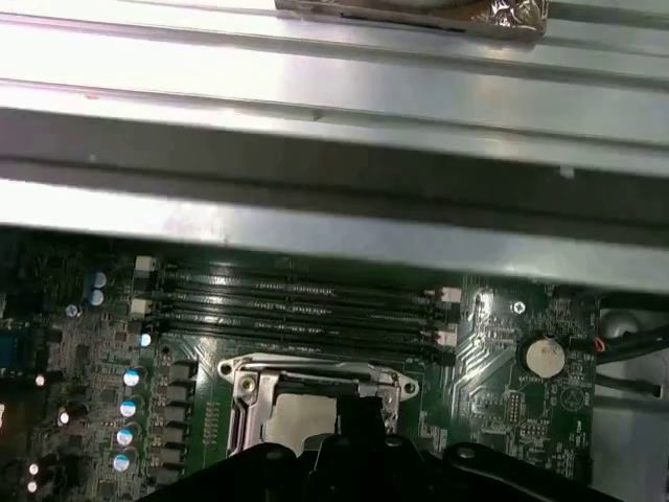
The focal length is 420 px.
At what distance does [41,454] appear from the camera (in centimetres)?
20.6

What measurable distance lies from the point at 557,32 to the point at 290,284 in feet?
0.72

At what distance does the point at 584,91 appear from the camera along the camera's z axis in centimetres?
24.4

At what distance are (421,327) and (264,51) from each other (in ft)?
0.60

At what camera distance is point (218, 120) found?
0.24m

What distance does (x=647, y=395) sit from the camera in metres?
0.23

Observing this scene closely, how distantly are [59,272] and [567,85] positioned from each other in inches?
11.96

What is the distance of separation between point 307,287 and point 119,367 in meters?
0.10

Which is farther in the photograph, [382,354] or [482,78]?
[482,78]

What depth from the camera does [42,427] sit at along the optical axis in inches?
8.19

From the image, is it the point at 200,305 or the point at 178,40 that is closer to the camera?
the point at 200,305

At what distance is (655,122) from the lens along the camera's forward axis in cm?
24.2

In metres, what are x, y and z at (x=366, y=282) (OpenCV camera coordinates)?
(0.017, 0.014, 0.211)

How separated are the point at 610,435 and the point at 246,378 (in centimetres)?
20.0

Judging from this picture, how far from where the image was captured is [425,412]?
0.21m

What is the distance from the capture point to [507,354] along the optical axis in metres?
0.21

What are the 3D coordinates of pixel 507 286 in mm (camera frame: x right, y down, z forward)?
(91, 16, 215)

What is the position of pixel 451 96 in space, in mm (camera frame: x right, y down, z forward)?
(70, -94, 244)

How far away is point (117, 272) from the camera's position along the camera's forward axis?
213mm

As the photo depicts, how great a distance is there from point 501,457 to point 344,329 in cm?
11.3

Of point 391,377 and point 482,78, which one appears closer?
point 391,377
